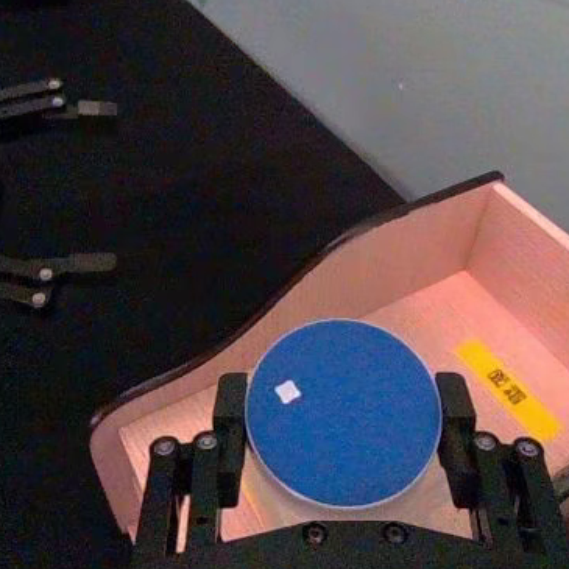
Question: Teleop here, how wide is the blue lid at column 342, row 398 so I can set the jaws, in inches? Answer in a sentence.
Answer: The width of the blue lid at column 342, row 398 is 1.9 inches.

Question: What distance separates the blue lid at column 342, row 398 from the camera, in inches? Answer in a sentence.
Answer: From the viewpoint of this photo, the blue lid at column 342, row 398 is 6.0 inches away.

